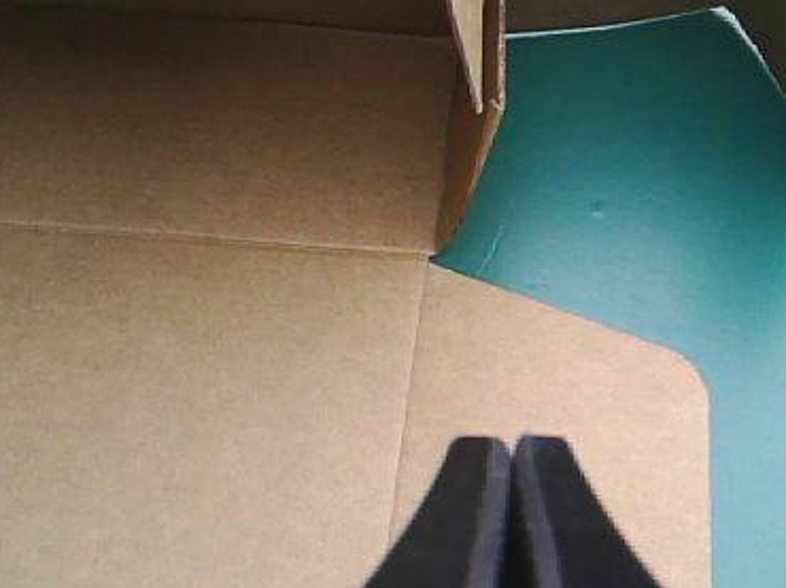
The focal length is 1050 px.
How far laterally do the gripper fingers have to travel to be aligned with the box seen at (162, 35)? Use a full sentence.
Lining my fingers up with the box seen at (162, 35) takes a sideways move of 132 millimetres to the left.
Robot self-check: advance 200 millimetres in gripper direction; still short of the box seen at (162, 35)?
yes
